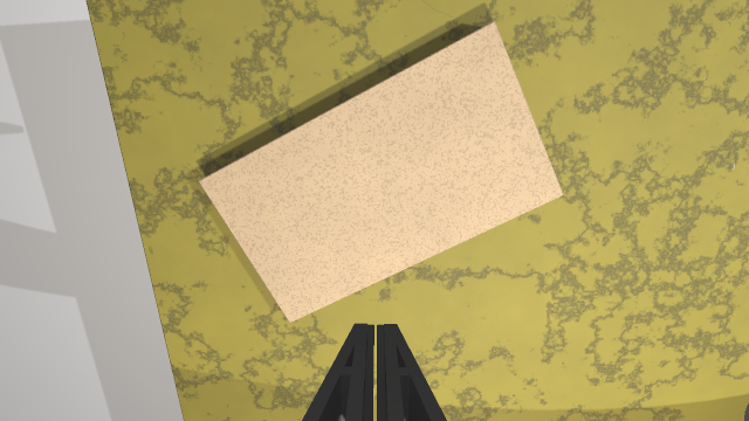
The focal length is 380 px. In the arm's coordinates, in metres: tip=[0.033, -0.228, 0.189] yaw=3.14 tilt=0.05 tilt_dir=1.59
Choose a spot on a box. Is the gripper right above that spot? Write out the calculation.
Box: at (387, 177)
Spot straight below the gripper: (376, 192)
Gap right in the picture: about 0.009 m
Gap up in the picture: about 0.012 m
Picture right, in the arm's axes = (cos(yaw), sin(yaw)) = (cos(3.14), sin(3.14)) = (-1.000, 0.002)
Picture up, in the arm's axes = (-sin(yaw), cos(yaw)) = (-0.002, -1.000)
Move = gap right * picture right + gap up * picture up = 0.009 * (-1.000, 0.002) + 0.012 * (-0.002, -1.000) = (-0.009, -0.012) m
Target = tip + move = (0.033, -0.228) + (-0.009, -0.012) = (0.024, -0.240) m
Distance to move = sqrt((-0.009)^2 + (-0.012)^2) = 0.015 m
Lined up (within 0.02 m)? 0.015 < 0.02, so yes
